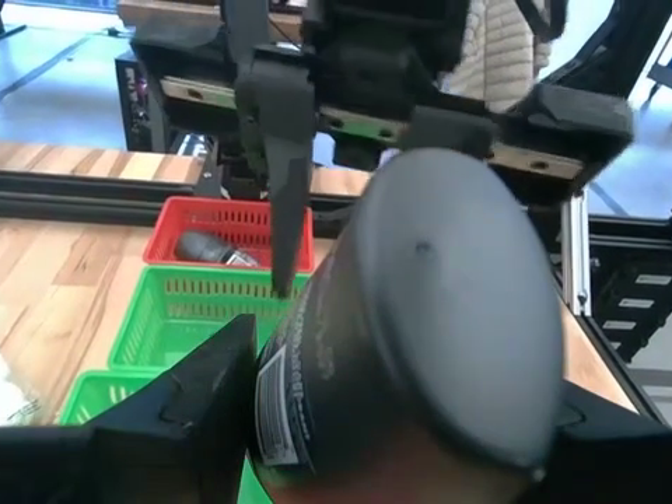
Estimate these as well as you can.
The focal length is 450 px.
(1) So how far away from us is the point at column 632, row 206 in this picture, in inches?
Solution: roughly 100.0 inches
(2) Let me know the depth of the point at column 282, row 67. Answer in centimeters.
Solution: roughly 16.4 centimeters
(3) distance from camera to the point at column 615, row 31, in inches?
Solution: roughly 17.2 inches
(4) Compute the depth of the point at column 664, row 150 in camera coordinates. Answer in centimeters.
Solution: roughly 331.3 centimeters
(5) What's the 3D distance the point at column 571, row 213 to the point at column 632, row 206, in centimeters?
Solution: roughly 243.1 centimeters
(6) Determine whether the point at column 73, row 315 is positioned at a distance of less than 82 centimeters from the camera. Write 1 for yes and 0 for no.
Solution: 1
